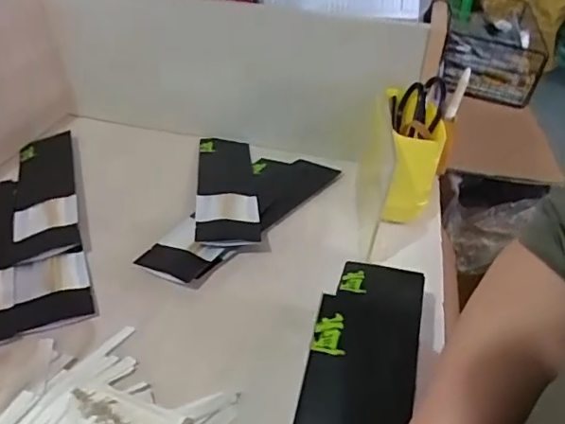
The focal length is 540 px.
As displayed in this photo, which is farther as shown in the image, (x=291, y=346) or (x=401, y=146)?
(x=401, y=146)

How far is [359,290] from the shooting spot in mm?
485

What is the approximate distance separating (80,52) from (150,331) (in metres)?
0.537

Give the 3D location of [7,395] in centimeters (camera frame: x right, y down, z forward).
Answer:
(-23.3, 15.5, 45.3)

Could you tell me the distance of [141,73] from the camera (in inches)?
33.32

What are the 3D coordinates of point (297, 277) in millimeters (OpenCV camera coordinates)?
(16, 71, 580)

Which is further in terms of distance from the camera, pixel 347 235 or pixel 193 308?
pixel 347 235

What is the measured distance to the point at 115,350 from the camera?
48.6 centimetres

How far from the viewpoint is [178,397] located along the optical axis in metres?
0.461

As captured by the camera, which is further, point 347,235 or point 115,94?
point 115,94

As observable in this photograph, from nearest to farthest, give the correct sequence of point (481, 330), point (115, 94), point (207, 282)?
point (481, 330) < point (207, 282) < point (115, 94)

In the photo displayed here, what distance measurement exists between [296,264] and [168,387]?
195 mm

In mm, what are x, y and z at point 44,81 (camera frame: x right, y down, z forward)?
(-393, -215, 886)

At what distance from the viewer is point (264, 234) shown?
0.634 metres

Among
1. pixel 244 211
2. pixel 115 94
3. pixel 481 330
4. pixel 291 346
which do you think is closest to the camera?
pixel 481 330

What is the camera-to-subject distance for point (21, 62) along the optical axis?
2.872 feet

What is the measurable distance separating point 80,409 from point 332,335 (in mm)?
190

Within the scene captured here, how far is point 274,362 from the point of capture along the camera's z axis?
1.649ft

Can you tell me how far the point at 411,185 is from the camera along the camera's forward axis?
603 mm

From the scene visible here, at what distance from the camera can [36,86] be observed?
89.3 centimetres

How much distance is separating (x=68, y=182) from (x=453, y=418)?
1.857ft

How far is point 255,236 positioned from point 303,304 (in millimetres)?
114

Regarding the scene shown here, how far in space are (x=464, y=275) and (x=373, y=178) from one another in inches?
20.70
